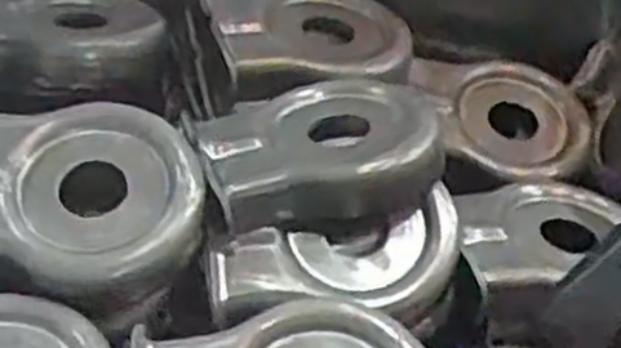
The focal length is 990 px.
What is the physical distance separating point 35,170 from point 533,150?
1.000 ft

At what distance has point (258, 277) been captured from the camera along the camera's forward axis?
467mm

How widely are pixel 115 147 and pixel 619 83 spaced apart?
33.7cm

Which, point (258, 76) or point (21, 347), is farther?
point (258, 76)

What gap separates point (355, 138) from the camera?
19.20 inches

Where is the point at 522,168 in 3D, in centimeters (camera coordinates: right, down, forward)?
(12.4, -0.3, 58.7)

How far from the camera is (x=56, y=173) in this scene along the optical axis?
441mm

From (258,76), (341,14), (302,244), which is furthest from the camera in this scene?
(341,14)

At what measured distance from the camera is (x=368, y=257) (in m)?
0.487

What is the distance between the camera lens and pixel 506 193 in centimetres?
55.9

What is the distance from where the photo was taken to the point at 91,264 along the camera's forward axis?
422 mm

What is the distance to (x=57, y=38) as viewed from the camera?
0.553 metres

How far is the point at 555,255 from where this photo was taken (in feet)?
1.680

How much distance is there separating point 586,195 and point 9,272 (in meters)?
0.314

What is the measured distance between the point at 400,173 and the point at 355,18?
151 millimetres

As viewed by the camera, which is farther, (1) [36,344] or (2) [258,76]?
(2) [258,76]

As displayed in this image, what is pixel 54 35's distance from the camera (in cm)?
55.5

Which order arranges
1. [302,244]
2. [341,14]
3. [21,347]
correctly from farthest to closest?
[341,14] → [302,244] → [21,347]

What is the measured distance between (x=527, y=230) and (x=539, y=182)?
0.046m

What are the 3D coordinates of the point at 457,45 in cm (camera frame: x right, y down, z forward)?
(9.6, -8.4, 65.5)

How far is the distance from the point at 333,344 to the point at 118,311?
93 mm

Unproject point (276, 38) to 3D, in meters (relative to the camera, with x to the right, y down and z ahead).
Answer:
(-0.019, -0.077, 0.558)
